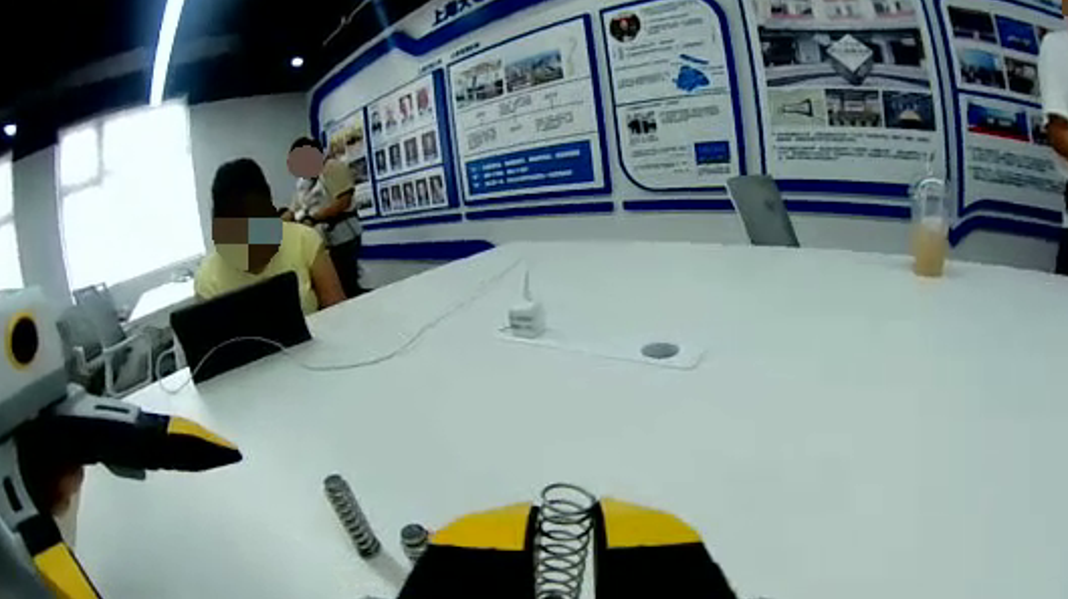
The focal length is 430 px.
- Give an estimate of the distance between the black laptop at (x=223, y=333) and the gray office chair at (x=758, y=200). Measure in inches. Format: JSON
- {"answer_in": 49.9}
